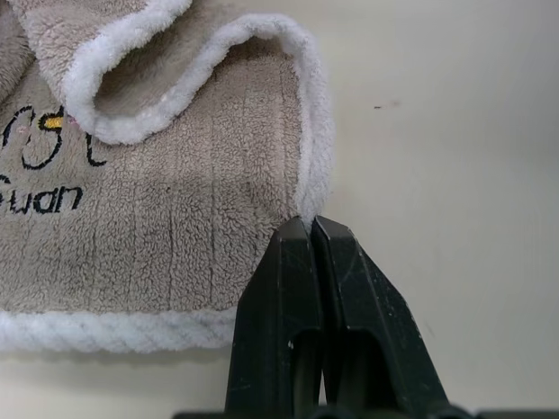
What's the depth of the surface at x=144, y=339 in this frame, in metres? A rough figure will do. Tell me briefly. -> The surface at x=144, y=339 has a depth from the camera of 0.09 metres.
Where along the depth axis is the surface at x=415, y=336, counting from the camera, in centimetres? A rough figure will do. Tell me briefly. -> The distance between the lens and the surface at x=415, y=336 is 6 centimetres.
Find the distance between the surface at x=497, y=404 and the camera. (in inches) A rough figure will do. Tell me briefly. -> In this image, the depth of the surface at x=497, y=404 is roughly 3 inches.
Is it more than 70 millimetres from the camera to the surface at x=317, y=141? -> yep
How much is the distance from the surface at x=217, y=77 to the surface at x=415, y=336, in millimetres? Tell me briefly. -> Straight-line distance, the surface at x=217, y=77 to the surface at x=415, y=336: 96 millimetres.
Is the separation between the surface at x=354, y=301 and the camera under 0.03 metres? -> nope
